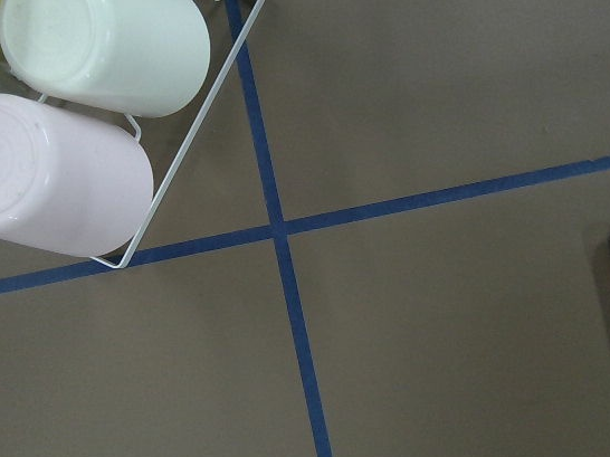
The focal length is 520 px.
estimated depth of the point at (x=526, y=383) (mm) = 369
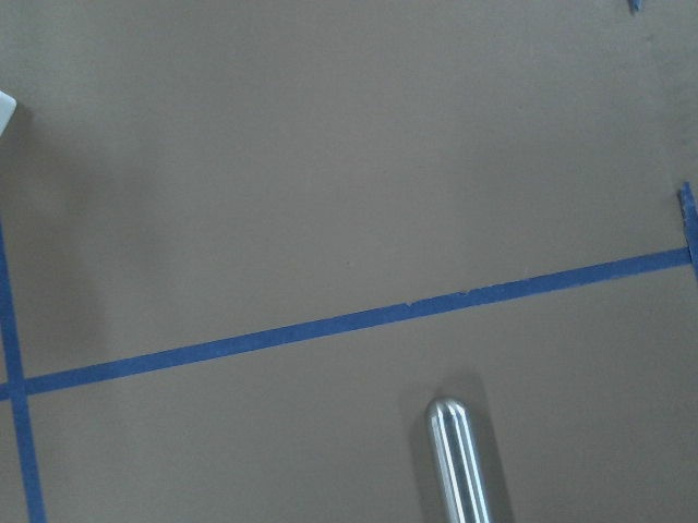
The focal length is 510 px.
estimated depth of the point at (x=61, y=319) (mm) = 297
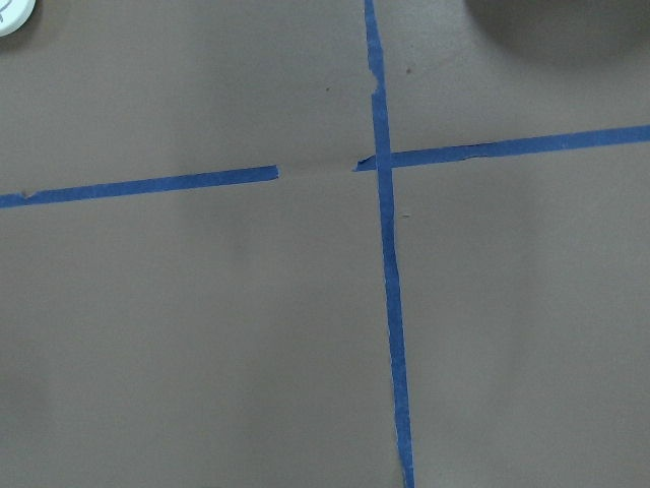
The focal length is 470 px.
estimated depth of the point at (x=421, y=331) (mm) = 309
